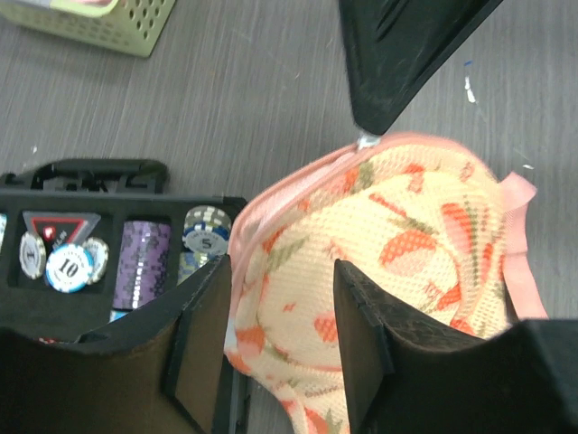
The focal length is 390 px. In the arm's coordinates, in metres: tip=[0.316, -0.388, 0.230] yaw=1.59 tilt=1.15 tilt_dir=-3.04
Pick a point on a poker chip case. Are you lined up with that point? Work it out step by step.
Poker chip case: at (78, 309)
Where the gripper would land if it went straight down: (289, 273)
Offset right in the picture ≈ -0.197 m
Offset up in the picture ≈ -0.010 m
Picture right, in the arm's axes = (cos(yaw), sin(yaw)) = (cos(1.59), sin(1.59)) = (-0.019, 1.000)
Picture up, in the arm's axes = (-sin(yaw), cos(yaw)) = (-1.000, -0.019)
Move = offset right × picture right + offset up × picture up = -0.197 × (-0.019, 1.000) + (-0.010) × (-1.000, -0.019) = (0.014, -0.197) m
Goal = tip + move = (0.316, -0.388) + (0.014, -0.197) = (0.330, -0.585) m
Distance to move = √(0.014² + (-0.197)²) = 0.197 m
Lined up (within 0.02 m)? 0.197 ≥ 0.02, so no
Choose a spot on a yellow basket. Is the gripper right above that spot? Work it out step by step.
Yellow basket: at (120, 26)
Where the gripper would land if it went straight down: (289, 273)
Offset right in the picture ≈ -0.184 m
Offset up in the picture ≈ 0.256 m
Picture right, in the arm's axes = (cos(yaw), sin(yaw)) = (cos(1.59), sin(1.59)) = (-0.019, 1.000)
Picture up, in the arm's axes = (-sin(yaw), cos(yaw)) = (-1.000, -0.019)
Move = offset right × picture right + offset up × picture up = -0.184 × (-0.019, 1.000) + 0.256 × (-1.000, -0.019) = (-0.253, -0.189) m
Goal = tip + move = (0.316, -0.388) + (-0.253, -0.189) = (0.063, -0.577) m
Distance to move = √((-0.253)² + (-0.189)²) = 0.316 m
Lined up (within 0.02 m)? 0.316 ≥ 0.02, so no
